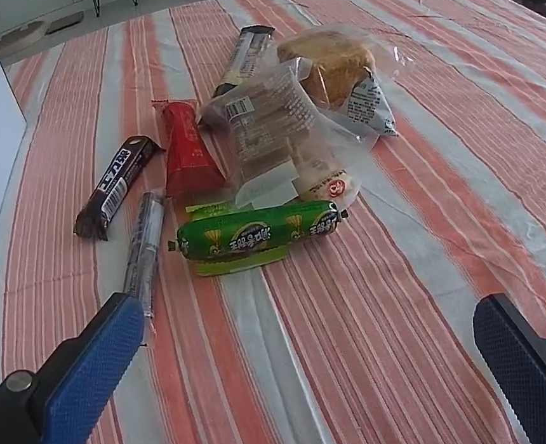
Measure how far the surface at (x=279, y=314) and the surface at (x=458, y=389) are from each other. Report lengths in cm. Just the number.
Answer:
10.8
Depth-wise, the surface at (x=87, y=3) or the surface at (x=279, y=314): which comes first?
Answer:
surface at (x=279, y=314)
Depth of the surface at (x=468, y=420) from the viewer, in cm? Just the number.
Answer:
16.3
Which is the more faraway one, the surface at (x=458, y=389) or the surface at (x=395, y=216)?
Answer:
surface at (x=395, y=216)
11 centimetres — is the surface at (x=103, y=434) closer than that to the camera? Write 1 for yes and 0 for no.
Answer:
0
